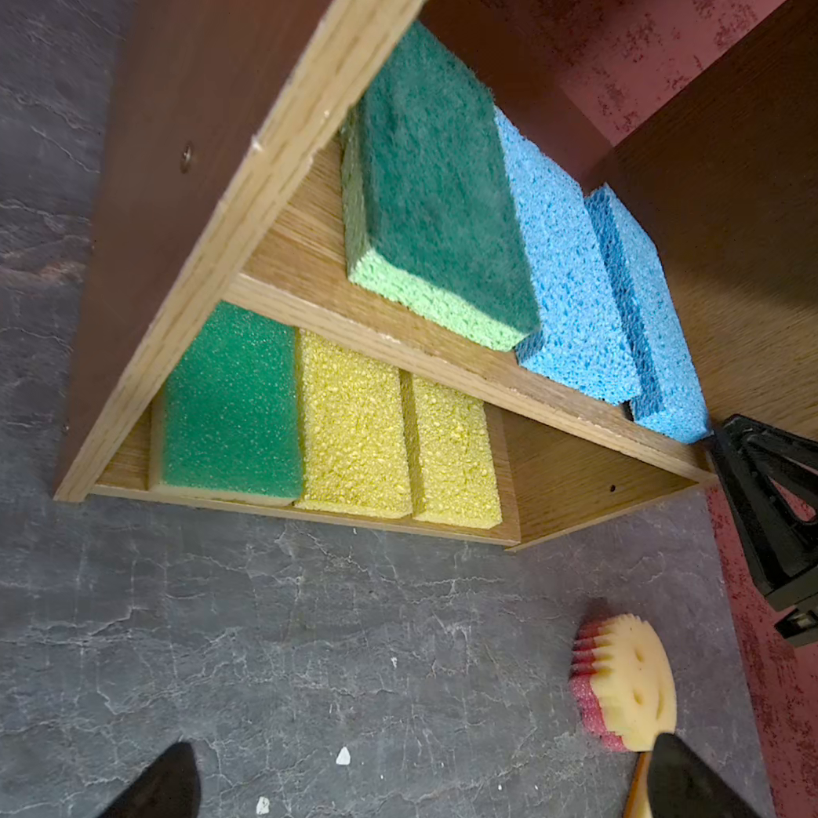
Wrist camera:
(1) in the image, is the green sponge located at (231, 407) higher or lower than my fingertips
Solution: Higher.
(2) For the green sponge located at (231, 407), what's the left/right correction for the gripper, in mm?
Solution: Left 94 mm.
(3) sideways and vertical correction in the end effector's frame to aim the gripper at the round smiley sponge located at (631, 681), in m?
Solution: Right 0.174 m, then down 0.255 m.
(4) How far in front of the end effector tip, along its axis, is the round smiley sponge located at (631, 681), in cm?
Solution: 25.0 cm.
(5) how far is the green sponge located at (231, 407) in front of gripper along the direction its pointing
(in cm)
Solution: 19.1 cm.
